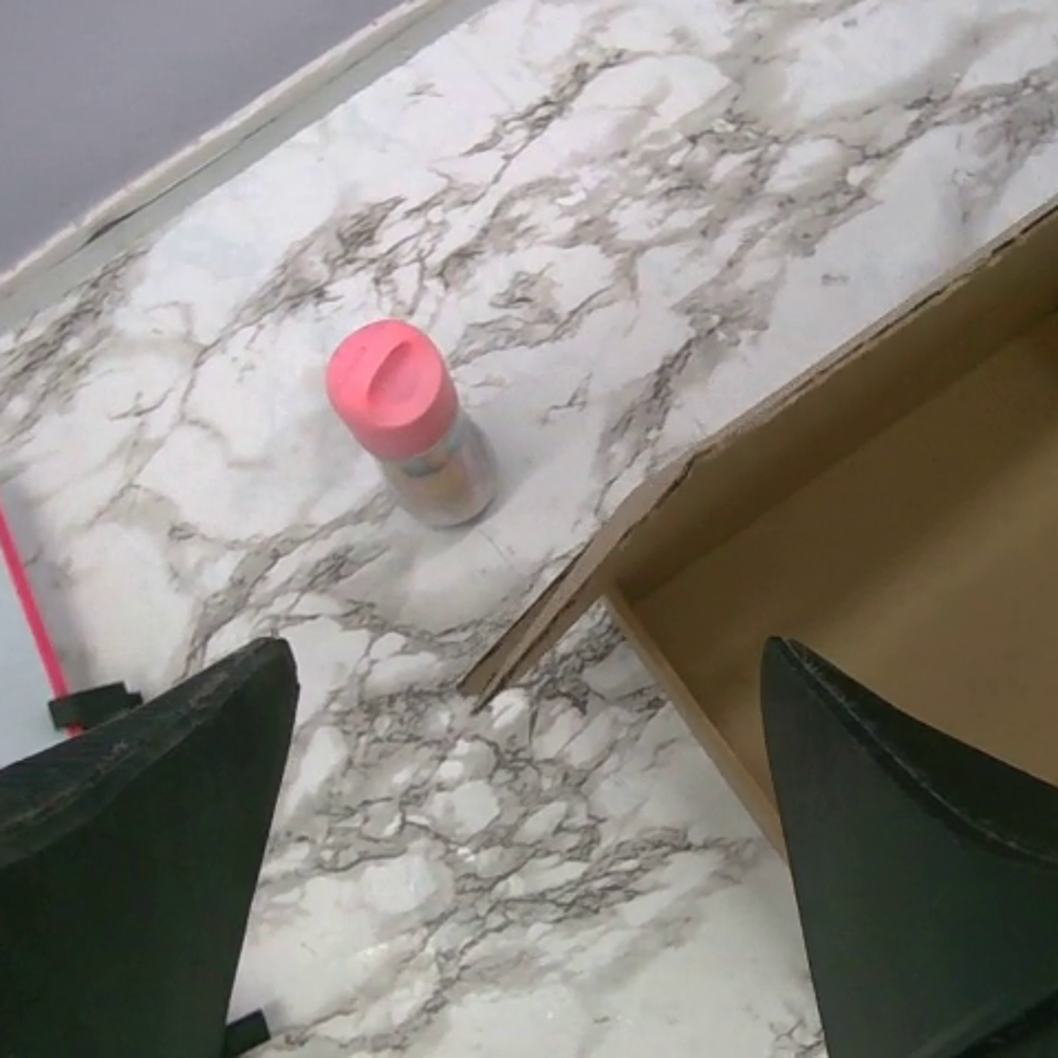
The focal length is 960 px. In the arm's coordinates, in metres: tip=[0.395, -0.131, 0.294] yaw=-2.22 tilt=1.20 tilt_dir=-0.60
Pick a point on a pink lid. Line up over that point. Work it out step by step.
Pink lid: pixel (411, 424)
Where the gripper would land: (619, 786)
Error right in the image: about -0.064 m
Error up in the image: about 0.114 m
Image right, in the arm's axes = (cos(yaw), sin(yaw)) = (cos(-2.22), sin(-2.22)) = (-0.605, -0.797)
Image up, in the arm's axes = (-sin(yaw), cos(yaw)) = (0.797, -0.605)
Move = error right * image right + error up * image up = -0.064 * (-0.605, -0.797) + 0.114 * (0.797, -0.605) = (0.130, -0.018) m
New position = tip + move = (0.395, -0.131) + (0.130, -0.018) = (0.525, -0.149) m
Length of the move = sqrt(0.130^2 + (-0.018)^2) = 0.131 m
Lined up already (within 0.02 m)? 0.131 >= 0.02, so no
